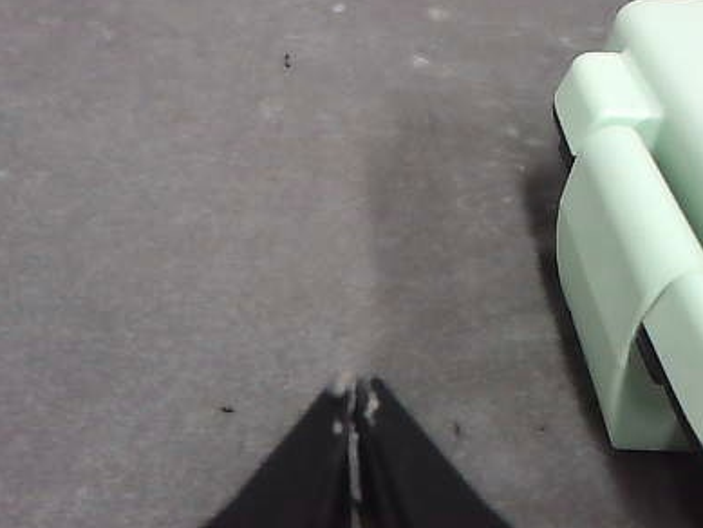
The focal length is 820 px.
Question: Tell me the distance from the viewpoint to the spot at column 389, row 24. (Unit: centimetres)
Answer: 49.4

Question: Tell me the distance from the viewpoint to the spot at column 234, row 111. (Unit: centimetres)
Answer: 40.2

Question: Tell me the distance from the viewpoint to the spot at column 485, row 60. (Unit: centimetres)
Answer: 46.5

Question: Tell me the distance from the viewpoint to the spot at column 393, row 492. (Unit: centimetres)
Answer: 8.9

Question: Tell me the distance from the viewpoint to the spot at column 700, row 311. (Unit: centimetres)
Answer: 19.9

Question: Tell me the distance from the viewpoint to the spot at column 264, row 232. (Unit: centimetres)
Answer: 33.0

